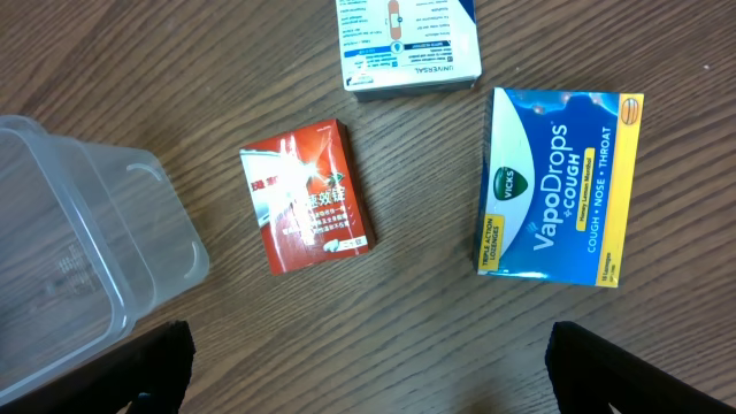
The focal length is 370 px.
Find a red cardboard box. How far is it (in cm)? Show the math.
Location: (300, 174)
Opposite edges: (290, 132), (324, 260)
Apparent size = √((324 − 290)² + (260 − 132)²) = 132 px
Physical size ≈ 8.4 cm
Distance from the camera = focal length × physical size ÷ apparent size = 370 × 8.4 ÷ 132 = 23.5 cm
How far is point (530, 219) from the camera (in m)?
0.218
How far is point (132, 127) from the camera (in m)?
0.290
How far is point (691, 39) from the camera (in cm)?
22.1
